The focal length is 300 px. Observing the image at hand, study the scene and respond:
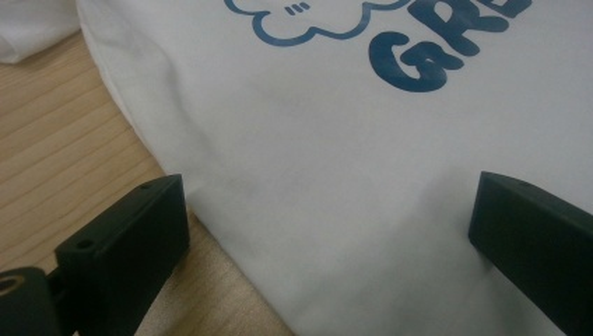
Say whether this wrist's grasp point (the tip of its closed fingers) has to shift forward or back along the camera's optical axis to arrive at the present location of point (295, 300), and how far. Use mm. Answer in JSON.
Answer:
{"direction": "back", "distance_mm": 24}

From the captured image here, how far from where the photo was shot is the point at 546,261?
66 mm

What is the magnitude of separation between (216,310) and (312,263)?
1.23 inches

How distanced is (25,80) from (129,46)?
1.72 inches

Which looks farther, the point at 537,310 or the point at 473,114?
the point at 473,114

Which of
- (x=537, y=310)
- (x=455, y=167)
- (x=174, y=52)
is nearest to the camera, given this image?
(x=537, y=310)

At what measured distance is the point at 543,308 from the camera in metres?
0.068

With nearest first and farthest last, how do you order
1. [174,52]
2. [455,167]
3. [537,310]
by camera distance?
[537,310]
[455,167]
[174,52]

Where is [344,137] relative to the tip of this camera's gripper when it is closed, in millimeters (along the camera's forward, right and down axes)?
(1, 8, -19)

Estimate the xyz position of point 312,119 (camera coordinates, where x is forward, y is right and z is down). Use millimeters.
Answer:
(119, 6, -19)

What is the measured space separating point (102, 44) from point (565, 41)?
0.692ft

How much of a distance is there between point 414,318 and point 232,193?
0.069 m

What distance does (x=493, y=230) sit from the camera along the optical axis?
0.080 meters

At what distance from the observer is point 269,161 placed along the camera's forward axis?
11.0 centimetres

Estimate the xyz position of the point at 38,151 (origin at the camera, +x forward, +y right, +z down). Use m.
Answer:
(0.112, -0.096, -0.006)

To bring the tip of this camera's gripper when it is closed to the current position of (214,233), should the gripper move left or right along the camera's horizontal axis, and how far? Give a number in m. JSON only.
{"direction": "left", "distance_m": 0.036}

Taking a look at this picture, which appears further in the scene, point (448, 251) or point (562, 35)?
point (562, 35)

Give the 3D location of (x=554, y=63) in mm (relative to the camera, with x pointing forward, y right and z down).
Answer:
(132, 113, -46)

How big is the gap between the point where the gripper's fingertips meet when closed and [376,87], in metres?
0.049

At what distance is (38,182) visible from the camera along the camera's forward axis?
106 millimetres

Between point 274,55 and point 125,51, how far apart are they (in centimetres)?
6.7

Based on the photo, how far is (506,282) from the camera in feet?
0.271

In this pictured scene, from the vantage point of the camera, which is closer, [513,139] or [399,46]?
[513,139]

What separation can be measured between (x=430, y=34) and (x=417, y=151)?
0.214 ft

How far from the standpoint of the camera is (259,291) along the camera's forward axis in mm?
91

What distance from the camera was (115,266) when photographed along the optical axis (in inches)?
2.30

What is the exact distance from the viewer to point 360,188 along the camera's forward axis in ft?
0.346
